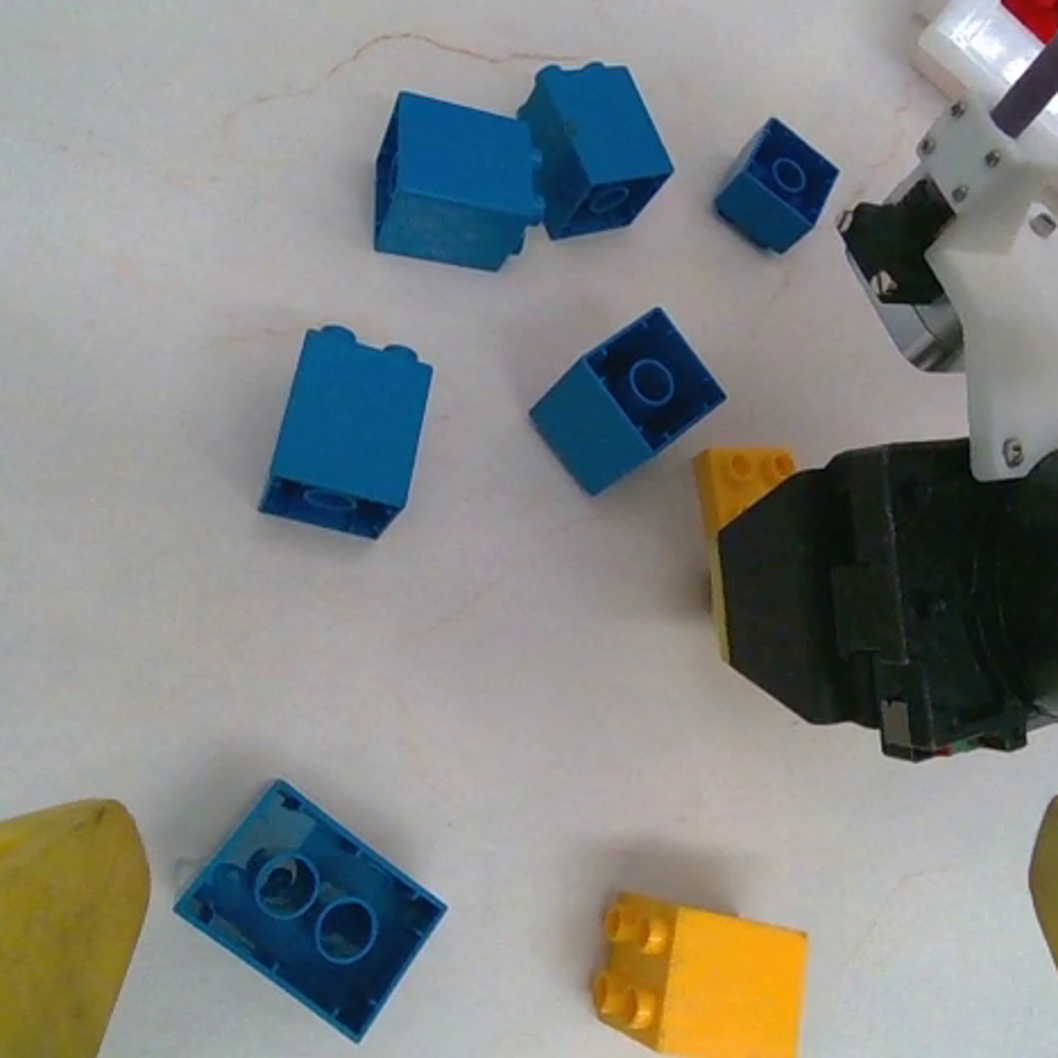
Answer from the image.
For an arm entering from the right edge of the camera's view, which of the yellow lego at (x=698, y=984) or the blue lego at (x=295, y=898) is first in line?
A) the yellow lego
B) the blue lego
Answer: A
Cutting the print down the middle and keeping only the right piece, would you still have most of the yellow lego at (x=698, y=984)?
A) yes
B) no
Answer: A
